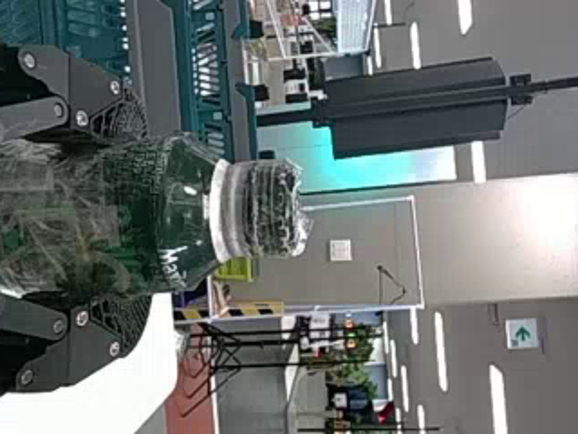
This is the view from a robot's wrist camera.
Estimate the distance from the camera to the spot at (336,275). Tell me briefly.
The spot at (336,275) sits about 232 cm away.
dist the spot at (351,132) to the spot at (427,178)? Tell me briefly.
My estimate is 87 cm.
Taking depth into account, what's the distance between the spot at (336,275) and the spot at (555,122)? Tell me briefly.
It comes to 188 cm.
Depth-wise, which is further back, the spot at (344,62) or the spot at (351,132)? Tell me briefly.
The spot at (344,62).
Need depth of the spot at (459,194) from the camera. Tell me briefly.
Depth: 223 cm.
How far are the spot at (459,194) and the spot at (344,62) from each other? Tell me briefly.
Best guess: 705 cm.
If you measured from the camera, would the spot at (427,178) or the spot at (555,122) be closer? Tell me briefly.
The spot at (427,178) sits closer.
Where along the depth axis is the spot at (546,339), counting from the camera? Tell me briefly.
The spot at (546,339) sits about 289 cm away.
